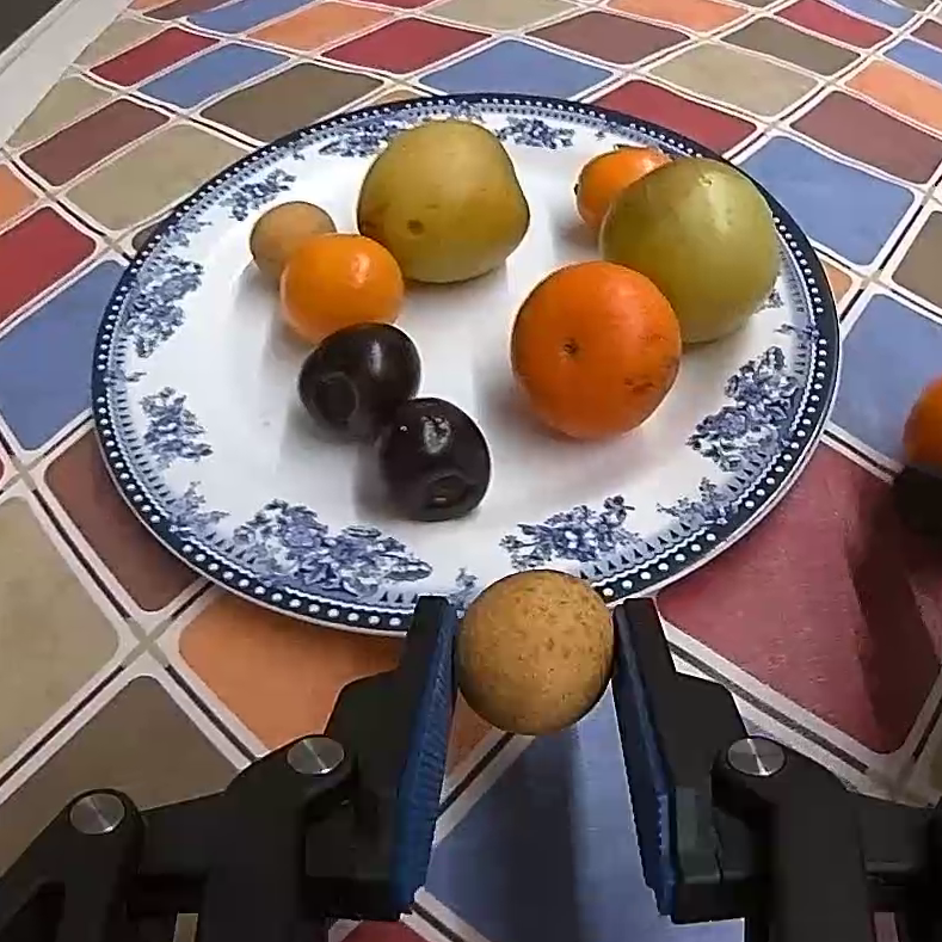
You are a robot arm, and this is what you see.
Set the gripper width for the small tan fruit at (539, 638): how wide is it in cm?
2.4

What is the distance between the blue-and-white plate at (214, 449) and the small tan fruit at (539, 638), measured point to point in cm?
11.0

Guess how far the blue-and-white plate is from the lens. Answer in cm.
17.5

